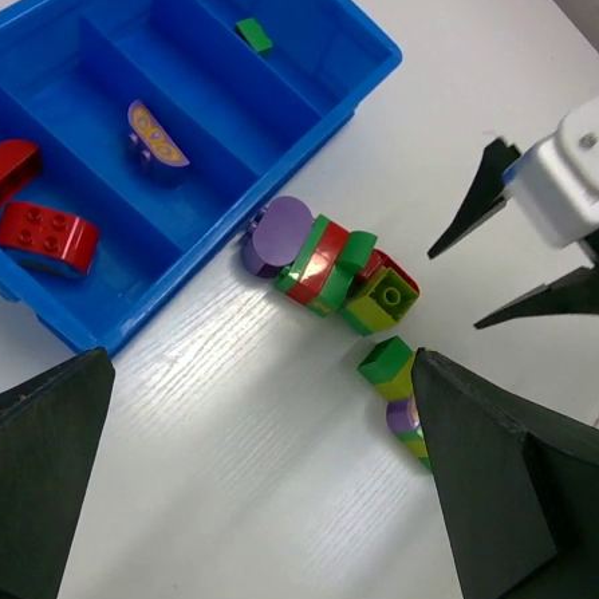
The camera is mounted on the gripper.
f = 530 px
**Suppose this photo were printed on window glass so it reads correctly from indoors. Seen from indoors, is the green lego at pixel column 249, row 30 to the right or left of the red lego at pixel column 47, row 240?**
right

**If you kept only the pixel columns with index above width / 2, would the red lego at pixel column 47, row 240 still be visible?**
no

